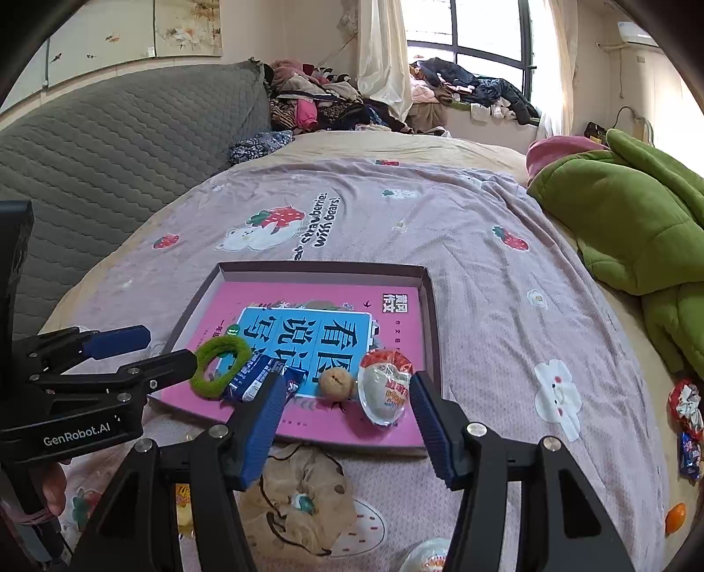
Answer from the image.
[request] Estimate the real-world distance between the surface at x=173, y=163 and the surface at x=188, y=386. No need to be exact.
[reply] 92 centimetres
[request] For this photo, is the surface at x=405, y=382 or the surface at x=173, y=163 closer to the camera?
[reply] the surface at x=405, y=382
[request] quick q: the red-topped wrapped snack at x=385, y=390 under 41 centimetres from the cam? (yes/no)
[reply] yes
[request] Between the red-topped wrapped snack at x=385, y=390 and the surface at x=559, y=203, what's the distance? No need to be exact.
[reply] 61 centimetres
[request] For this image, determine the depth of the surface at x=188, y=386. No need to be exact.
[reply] 26 centimetres
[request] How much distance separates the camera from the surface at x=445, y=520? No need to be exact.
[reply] 16 centimetres
